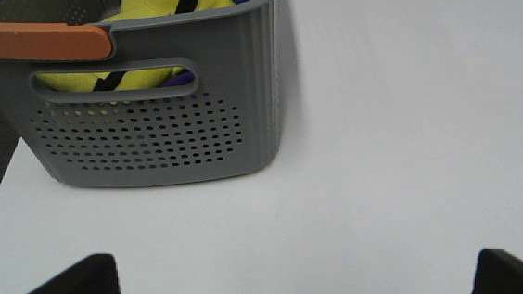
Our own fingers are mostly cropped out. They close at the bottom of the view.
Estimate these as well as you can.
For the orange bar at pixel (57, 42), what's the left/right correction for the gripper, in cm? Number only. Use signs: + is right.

-14.5

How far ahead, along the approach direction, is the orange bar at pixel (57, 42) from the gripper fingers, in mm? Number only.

196

